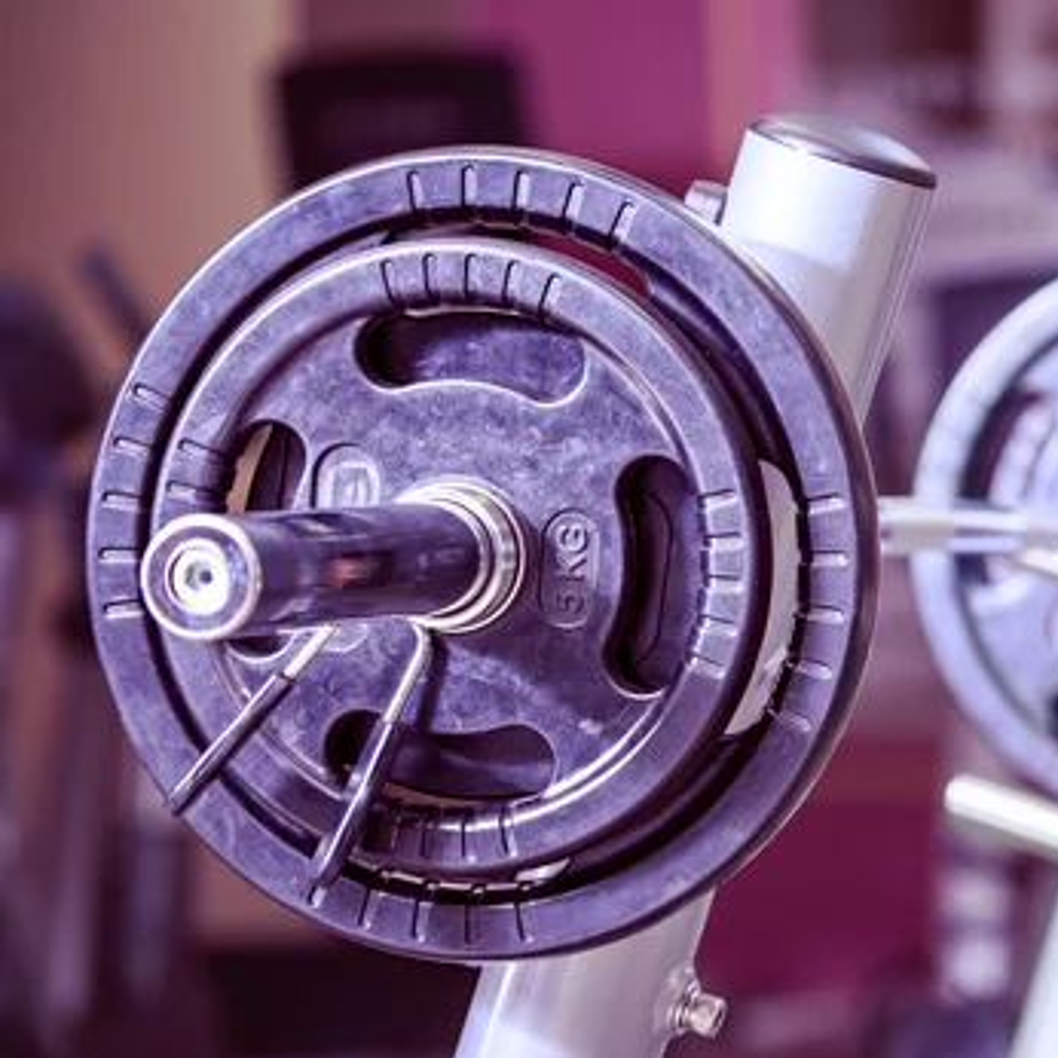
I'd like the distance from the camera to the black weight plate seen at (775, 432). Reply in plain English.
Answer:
The black weight plate seen at (775, 432) sits 113.8 cm from the camera.
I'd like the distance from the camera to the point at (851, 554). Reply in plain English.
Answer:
The point at (851, 554) sits 112.8 cm from the camera.
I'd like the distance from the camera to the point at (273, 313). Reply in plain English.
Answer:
The point at (273, 313) sits 115.6 cm from the camera.
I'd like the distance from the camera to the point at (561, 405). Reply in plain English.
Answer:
The point at (561, 405) sits 115.9 cm from the camera.
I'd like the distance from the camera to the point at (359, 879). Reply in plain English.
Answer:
The point at (359, 879) sits 117.5 cm from the camera.
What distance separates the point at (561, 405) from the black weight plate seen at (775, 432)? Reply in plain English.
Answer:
The point at (561, 405) and the black weight plate seen at (775, 432) sit about 7.8 cm from each other.
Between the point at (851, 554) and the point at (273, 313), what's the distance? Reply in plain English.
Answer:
In the real scene, the point at (851, 554) and the point at (273, 313) are separated by 21.6 cm, point to point.
